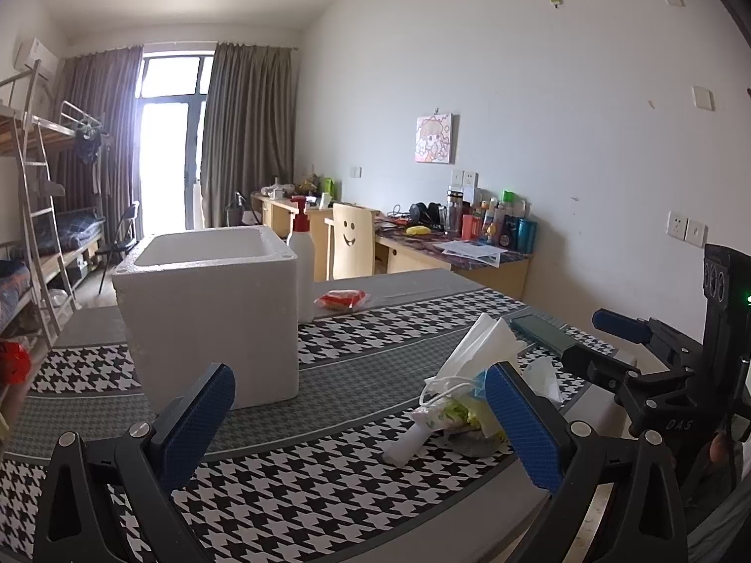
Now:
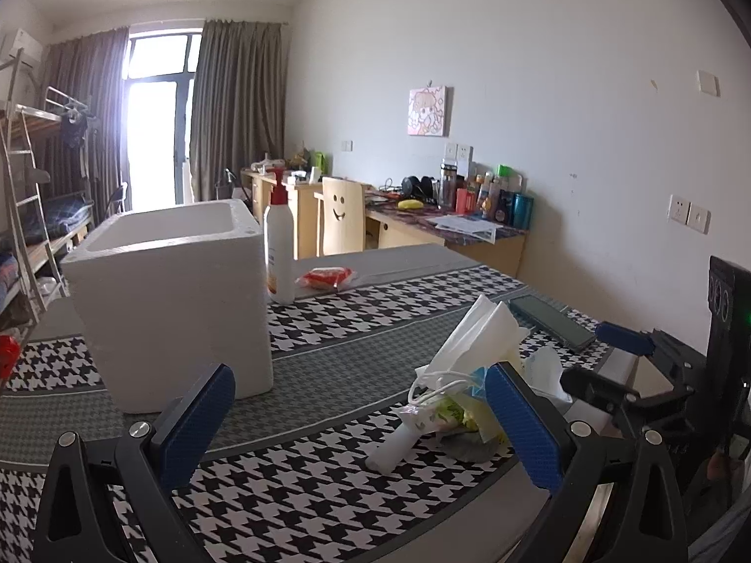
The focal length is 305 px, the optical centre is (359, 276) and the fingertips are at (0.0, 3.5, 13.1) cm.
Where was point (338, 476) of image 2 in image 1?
[358, 468]
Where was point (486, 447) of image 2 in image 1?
[488, 443]
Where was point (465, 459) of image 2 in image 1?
[470, 454]
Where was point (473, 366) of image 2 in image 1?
[475, 371]
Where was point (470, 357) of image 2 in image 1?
[473, 364]
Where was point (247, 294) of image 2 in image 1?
[280, 312]
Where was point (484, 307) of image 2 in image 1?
[486, 323]
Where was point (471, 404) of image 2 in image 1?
[474, 404]
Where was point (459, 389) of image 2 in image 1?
[464, 391]
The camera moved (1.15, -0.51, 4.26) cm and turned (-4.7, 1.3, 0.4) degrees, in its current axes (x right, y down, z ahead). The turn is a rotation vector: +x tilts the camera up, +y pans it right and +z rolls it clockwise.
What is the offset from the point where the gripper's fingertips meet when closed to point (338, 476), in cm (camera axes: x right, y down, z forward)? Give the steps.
Match in image 1: (358, 468)
Lens distortion: significant, but it mostly cancels in the depth
Without the rotation = (358, 468) rotated by (4.7, -1.3, -0.4) degrees = (352, 435)
Parallax in y = 435 - 476 = -41 px
Pixels from centre = 435 - 276 = 159 px
Depth = (focal length * move down - pixels from centre * move ahead) / parallax = (305 * (-0.51) - 159 * 4.26) / (-41) = (-155.55 - 677.34) / (-41) = -832.89 / (-41) = 20.3 cm
Right of the camera ~ -1.7 cm
Down from the camera ~ 15.8 cm
From the fingertips = (right, down, depth) - fingertips = (-1.7, 15.8, 20.3) - (0.0, 3.5, 13.1) = (-1.7, 12.3, 7.2) cm
Between the fingers? no
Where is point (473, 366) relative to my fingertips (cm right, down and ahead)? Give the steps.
Match in image 1: (475, 371)
Lens distortion: too large to triangulate
Depth by eye ~ 22.8 cm
Right of the camera ~ 9.2 cm
Down from the camera ~ 7.3 cm
From the fingertips = (right, down, depth) - fingertips = (9.2, 7.3, 22.8) - (0.0, 3.5, 13.1) = (9.2, 3.8, 9.7) cm
Between the fingers? no
